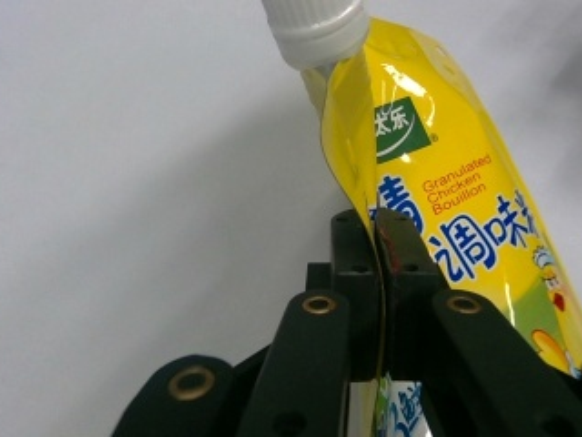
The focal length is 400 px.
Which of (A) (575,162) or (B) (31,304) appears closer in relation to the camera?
(B) (31,304)

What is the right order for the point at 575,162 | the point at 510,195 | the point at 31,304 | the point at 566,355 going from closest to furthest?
1. the point at 566,355
2. the point at 510,195
3. the point at 31,304
4. the point at 575,162

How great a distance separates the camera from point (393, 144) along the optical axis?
0.388 feet

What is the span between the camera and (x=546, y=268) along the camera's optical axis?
12.1 centimetres

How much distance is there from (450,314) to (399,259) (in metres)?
0.018

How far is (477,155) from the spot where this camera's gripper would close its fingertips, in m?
0.053

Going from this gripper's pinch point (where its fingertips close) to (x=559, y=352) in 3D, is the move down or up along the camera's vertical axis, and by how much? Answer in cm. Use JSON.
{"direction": "down", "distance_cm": 3.0}

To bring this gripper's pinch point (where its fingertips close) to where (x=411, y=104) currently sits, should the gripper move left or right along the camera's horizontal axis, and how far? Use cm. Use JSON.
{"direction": "right", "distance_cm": 1.8}

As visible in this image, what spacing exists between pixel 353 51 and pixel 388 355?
0.070 m

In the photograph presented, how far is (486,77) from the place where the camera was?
0.711ft

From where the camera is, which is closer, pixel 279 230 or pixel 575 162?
pixel 279 230

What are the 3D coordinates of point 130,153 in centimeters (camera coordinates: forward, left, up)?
(18.2, 7.0, 2.9)

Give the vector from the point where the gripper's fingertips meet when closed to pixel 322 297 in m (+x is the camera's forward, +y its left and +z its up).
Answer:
(-0.037, 0.015, -0.007)

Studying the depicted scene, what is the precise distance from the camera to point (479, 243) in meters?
0.116

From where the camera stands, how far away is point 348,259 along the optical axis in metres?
0.085

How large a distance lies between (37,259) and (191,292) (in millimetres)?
60

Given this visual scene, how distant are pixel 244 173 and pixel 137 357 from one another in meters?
0.086

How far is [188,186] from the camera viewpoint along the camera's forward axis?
178mm

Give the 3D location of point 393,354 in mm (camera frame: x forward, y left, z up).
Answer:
(79, -21, -28)

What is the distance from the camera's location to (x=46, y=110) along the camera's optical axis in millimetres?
186

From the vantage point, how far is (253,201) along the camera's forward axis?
178 mm

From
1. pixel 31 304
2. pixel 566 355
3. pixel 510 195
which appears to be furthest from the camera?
pixel 31 304

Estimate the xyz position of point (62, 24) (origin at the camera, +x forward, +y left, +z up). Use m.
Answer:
(0.205, 0.111, 0.095)

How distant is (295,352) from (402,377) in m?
0.032

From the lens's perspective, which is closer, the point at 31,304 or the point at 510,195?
the point at 510,195

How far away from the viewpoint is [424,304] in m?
0.076

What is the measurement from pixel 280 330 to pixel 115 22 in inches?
8.02
